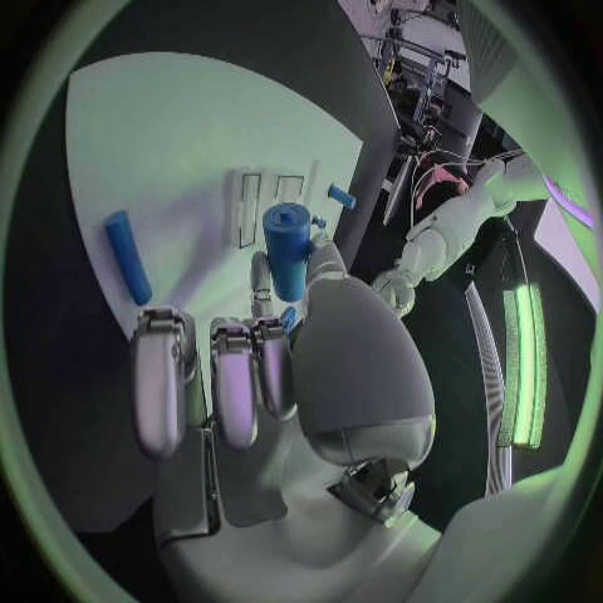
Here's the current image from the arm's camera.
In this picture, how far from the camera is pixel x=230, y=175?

115 mm

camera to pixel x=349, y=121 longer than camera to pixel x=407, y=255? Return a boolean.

false

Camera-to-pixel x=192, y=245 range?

118 mm

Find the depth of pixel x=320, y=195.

237 mm

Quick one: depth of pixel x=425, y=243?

309 mm

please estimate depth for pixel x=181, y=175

85 mm

